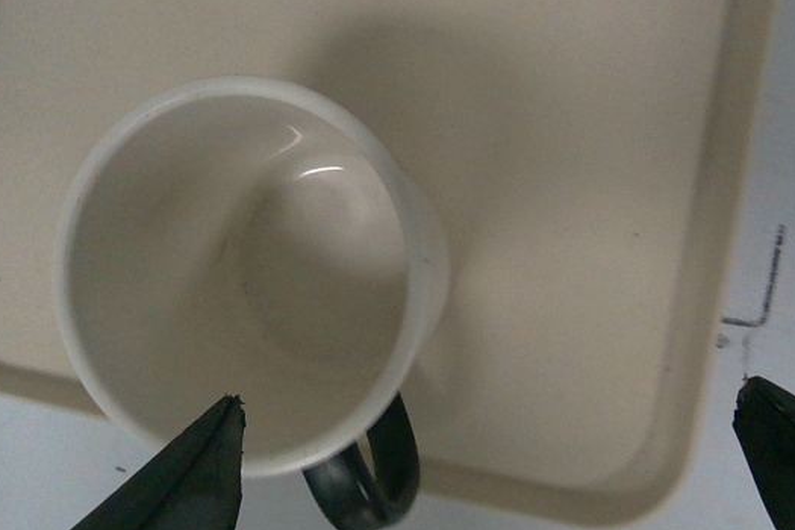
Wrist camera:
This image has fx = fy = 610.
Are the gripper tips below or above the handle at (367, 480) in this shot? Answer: Above.
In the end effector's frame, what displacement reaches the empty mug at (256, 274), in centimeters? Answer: 6.9 centimeters left, 5.0 centimeters down and 12.3 centimeters forward.
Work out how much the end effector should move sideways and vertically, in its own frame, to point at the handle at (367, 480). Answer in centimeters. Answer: 2.1 centimeters left and 6.1 centimeters down.
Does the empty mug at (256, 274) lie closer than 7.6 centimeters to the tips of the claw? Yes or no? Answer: No.
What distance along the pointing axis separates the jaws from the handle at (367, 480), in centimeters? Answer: 3.5 centimeters.
